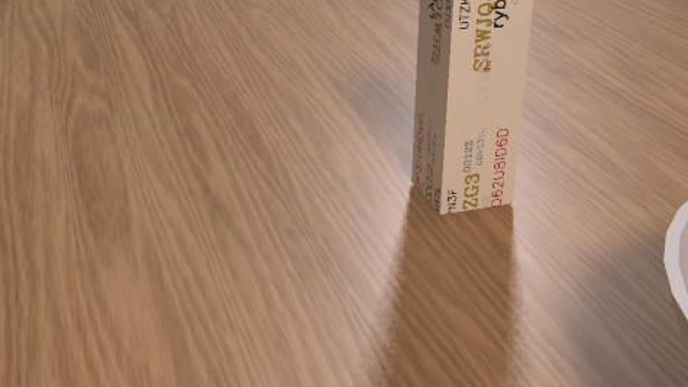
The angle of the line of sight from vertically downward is 62 degrees.
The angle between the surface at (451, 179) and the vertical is 0 degrees.
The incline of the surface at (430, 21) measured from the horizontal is 90 degrees.
